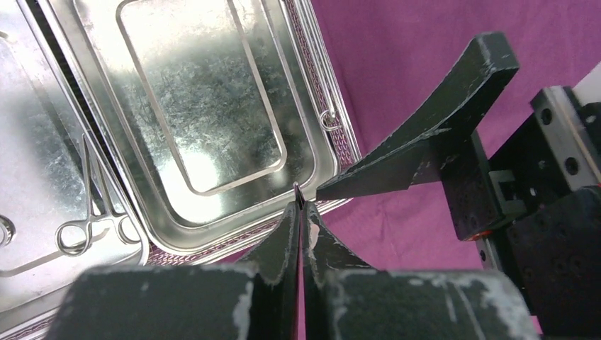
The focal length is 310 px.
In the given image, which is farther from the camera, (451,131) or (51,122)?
(51,122)

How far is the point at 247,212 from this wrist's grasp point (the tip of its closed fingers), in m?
0.147

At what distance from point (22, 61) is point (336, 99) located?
240 millimetres

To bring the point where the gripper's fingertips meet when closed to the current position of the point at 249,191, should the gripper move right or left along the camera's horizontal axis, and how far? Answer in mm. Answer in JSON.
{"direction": "left", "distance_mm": 51}

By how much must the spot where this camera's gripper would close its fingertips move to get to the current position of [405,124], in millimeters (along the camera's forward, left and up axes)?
(4, -52, 42)

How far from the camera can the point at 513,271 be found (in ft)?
0.496

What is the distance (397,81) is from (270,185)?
6.76 inches

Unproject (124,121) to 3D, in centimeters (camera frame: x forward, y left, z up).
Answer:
(25.1, 15.0, 4.1)

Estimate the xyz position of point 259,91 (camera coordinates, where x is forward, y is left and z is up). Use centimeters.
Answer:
(27.9, 4.2, 7.2)

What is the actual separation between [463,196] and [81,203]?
282 mm

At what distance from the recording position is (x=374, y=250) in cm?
33.2

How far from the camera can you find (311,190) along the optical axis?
0.979ft

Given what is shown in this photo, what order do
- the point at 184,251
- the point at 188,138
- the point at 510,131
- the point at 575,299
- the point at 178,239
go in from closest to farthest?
the point at 575,299
the point at 184,251
the point at 178,239
the point at 188,138
the point at 510,131

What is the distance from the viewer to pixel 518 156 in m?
0.137

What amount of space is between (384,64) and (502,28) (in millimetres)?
160

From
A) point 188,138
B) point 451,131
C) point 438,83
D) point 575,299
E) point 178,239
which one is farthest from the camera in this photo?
point 438,83

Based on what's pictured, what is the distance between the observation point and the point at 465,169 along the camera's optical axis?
16.0 centimetres

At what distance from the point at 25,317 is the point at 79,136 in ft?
0.463

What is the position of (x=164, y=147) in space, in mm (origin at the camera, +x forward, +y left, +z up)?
(262, 121, 20)

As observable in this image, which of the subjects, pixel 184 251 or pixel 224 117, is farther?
pixel 224 117

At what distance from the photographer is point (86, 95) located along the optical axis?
20.7 cm

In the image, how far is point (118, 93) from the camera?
0.816 feet

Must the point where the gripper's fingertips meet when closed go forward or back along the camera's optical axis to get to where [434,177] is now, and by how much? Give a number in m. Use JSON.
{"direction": "forward", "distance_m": 0.032}

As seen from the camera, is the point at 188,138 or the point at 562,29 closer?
the point at 188,138

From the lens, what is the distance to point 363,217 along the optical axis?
0.324m

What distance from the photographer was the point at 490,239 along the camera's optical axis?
15.9 centimetres
